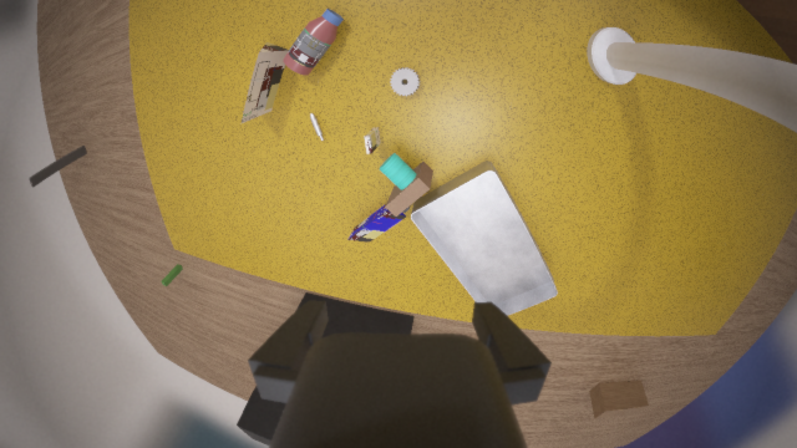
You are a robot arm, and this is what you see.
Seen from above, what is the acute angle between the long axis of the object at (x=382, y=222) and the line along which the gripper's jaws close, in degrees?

42

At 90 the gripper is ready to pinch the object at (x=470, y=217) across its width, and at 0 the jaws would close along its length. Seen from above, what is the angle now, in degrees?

53

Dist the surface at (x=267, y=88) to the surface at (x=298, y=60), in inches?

3

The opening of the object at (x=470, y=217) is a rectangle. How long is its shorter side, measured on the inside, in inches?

6

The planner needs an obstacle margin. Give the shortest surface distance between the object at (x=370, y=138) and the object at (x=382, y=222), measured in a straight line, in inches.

4

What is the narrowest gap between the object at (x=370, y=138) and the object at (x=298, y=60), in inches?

5

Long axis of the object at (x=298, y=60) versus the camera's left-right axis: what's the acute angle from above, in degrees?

48

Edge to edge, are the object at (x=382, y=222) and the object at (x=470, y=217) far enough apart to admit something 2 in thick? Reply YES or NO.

NO

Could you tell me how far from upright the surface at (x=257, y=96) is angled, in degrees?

0

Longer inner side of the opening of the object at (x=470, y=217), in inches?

12

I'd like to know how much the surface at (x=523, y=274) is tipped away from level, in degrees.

0

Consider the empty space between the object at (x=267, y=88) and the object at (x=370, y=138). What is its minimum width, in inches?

7

